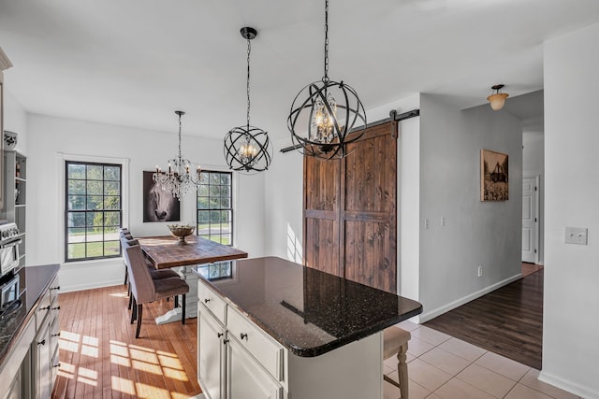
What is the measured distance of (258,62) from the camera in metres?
2.67

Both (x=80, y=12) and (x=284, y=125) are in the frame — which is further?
(x=284, y=125)

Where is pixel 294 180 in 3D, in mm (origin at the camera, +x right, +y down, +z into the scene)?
(-95, -345, 5520)

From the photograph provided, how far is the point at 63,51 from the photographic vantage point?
2482 millimetres

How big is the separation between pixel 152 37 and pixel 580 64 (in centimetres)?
313

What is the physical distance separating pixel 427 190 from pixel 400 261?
89 centimetres

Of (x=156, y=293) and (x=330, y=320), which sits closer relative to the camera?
(x=330, y=320)

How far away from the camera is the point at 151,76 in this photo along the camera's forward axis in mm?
2963

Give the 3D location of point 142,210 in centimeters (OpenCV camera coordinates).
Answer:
(-267, 19, 511)

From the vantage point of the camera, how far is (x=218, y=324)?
1701 mm

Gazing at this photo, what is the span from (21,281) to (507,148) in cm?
584

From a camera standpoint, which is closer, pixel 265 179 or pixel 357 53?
pixel 357 53

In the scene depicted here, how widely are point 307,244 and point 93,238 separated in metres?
3.46

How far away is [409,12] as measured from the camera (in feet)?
6.39

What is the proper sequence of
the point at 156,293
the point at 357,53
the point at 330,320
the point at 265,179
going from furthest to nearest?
the point at 265,179 > the point at 156,293 > the point at 357,53 > the point at 330,320

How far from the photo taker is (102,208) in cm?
486

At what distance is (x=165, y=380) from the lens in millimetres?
2320

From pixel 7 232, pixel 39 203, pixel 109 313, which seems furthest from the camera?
pixel 39 203

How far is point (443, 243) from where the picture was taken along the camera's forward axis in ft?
11.9

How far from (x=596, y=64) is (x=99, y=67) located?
398 cm

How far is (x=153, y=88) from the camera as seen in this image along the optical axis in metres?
3.29

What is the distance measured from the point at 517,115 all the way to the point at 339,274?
3.71m

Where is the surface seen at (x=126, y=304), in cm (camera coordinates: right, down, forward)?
(-233, 141, 404)
